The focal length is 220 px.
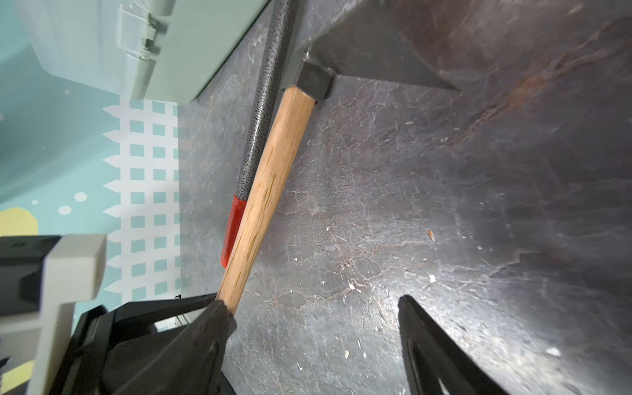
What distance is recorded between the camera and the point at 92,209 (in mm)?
535

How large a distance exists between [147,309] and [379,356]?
0.613ft

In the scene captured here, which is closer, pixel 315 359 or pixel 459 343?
pixel 459 343

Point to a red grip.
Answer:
(234,226)

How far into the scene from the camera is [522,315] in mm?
107

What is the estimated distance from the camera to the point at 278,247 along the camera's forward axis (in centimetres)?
25.8

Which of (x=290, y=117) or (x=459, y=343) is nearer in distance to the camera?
(x=459, y=343)

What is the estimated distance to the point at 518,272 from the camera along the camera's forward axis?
0.354 feet

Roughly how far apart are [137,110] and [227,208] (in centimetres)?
47.3

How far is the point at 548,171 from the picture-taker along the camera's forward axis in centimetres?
10.0

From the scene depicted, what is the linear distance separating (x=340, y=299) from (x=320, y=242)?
4.8 centimetres

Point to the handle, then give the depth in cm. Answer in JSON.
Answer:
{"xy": [270, 178], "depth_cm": 17.6}

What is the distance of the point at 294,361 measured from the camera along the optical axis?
237mm

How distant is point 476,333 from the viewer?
0.396 ft

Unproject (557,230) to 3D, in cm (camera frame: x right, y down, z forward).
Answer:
(11.0, 1.7, 9.8)

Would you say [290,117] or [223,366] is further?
[223,366]

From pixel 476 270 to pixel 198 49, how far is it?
1.260 ft

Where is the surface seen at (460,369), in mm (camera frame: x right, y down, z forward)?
(41, 45, 60)

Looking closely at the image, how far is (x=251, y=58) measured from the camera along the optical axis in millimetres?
295
